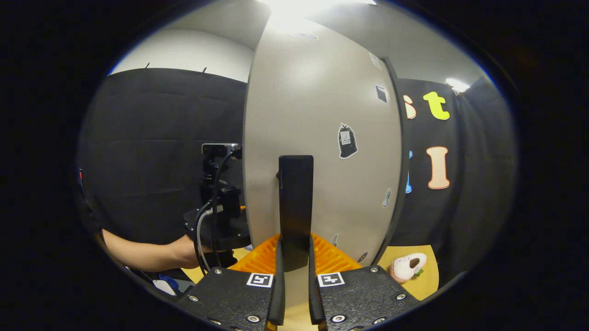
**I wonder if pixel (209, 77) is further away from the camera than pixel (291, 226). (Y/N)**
Y

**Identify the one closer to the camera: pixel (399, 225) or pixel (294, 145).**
Pixel (294, 145)

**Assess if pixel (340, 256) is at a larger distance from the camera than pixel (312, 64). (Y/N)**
N

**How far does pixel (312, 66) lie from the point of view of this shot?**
159 millimeters

